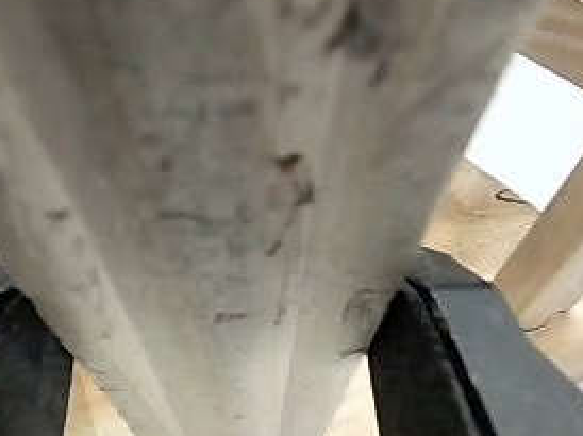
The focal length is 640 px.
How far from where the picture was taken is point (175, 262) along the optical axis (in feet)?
0.201

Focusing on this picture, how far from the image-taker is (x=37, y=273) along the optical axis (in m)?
0.060

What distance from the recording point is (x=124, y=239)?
0.190ft

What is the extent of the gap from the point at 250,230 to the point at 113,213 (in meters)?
0.012

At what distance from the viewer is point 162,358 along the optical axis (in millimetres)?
81

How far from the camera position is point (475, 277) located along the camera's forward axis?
0.082 metres

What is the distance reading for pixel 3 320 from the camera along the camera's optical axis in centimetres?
6.8

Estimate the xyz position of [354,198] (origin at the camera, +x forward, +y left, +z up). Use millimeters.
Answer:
(58, -5, 2)

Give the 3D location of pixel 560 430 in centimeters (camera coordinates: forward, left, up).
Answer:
(6.2, -2.4, -1.9)

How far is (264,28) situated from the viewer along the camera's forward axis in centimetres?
4.3

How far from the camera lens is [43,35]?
0.041 m

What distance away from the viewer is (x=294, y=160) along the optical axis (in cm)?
5.3

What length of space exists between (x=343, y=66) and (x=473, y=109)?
0.013 metres

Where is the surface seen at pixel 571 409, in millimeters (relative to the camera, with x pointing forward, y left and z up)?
(64, -25, -18)
